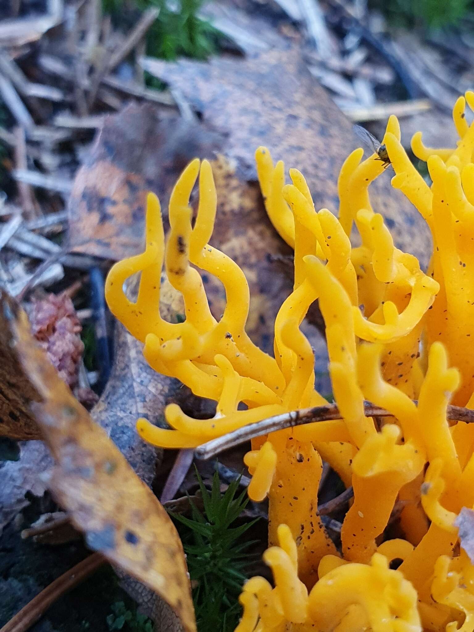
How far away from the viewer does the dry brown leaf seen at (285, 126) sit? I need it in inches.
4.1in
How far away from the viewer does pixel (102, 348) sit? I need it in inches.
3.6in
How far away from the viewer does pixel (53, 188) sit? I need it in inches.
4.2in
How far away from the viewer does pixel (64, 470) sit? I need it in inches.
2.6in
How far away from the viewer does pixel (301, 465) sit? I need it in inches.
2.9in
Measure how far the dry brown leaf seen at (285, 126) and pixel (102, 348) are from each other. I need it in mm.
36mm
